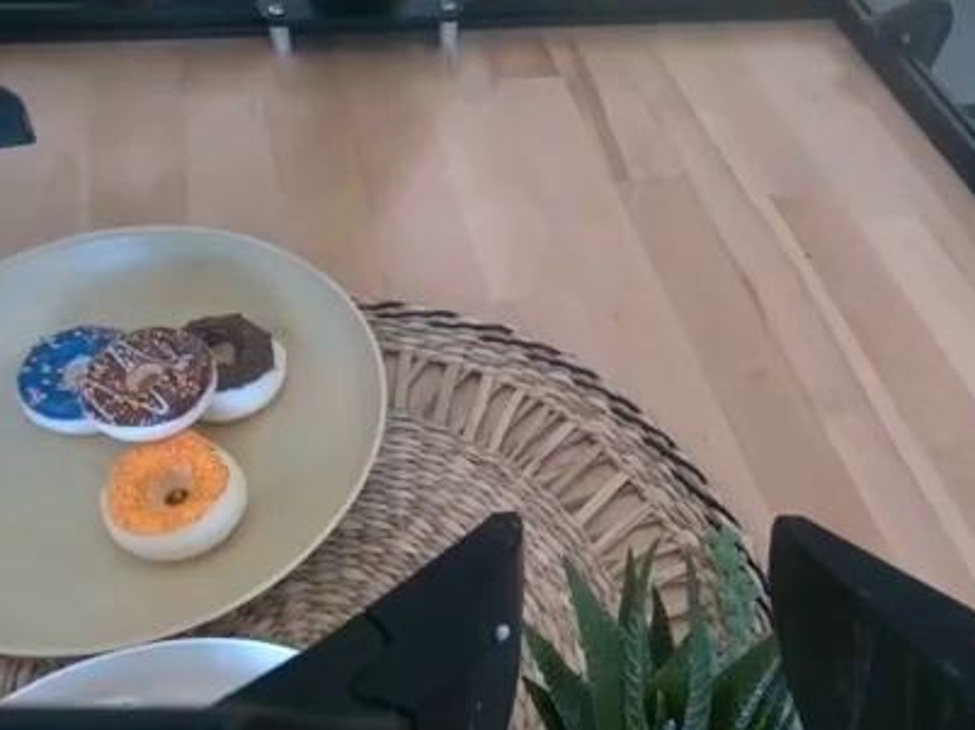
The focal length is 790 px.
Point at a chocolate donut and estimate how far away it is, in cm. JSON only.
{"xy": [151, 379], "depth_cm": 30.1}
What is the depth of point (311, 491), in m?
0.320
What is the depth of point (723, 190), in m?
0.486
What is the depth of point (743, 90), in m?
0.550
